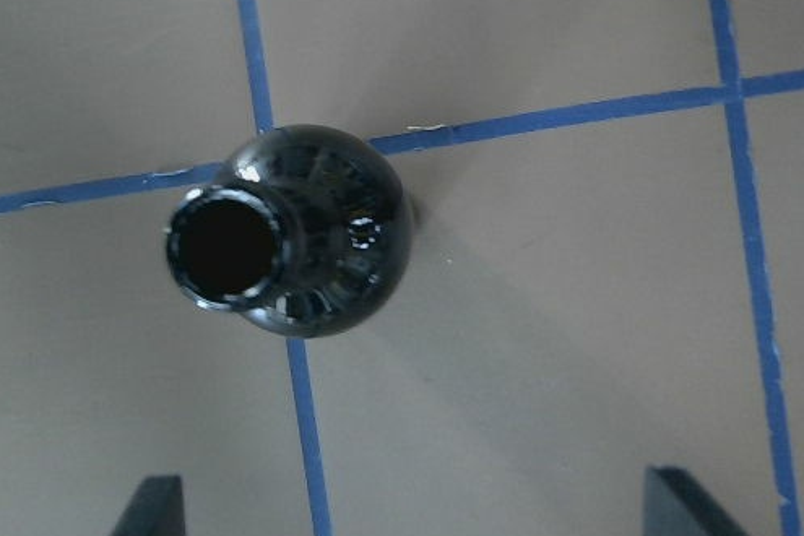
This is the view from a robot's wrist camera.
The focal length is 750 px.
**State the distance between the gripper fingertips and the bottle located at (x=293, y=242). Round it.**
2 inches.

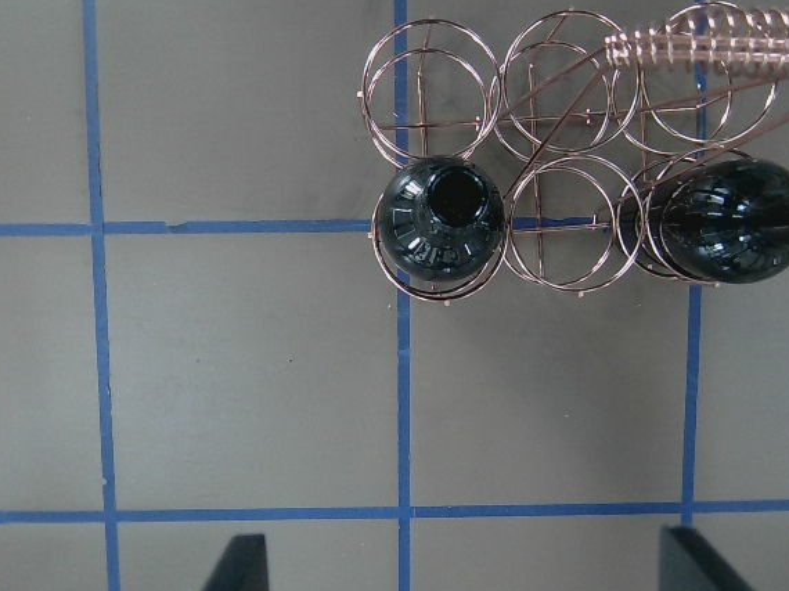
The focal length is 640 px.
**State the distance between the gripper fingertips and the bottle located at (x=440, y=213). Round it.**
6 inches.

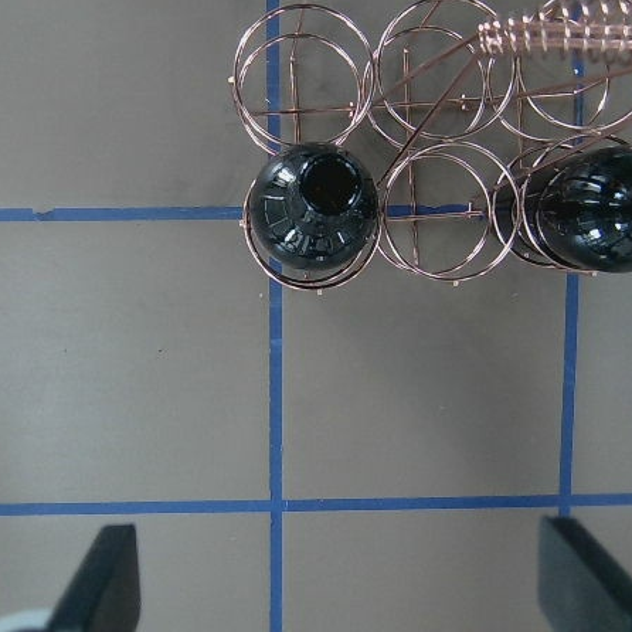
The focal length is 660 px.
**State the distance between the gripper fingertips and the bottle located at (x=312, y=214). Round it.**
5 inches.

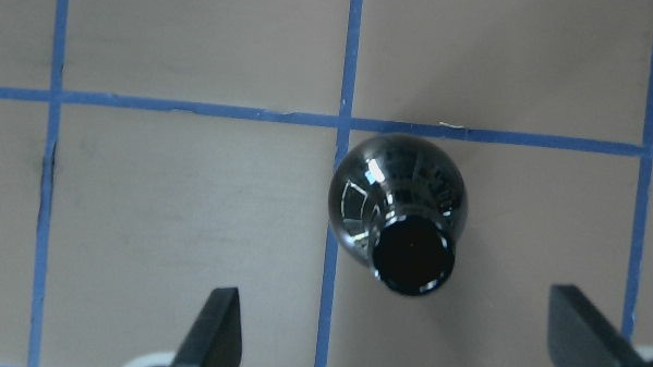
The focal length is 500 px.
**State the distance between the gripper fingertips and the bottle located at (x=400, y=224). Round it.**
4 inches.

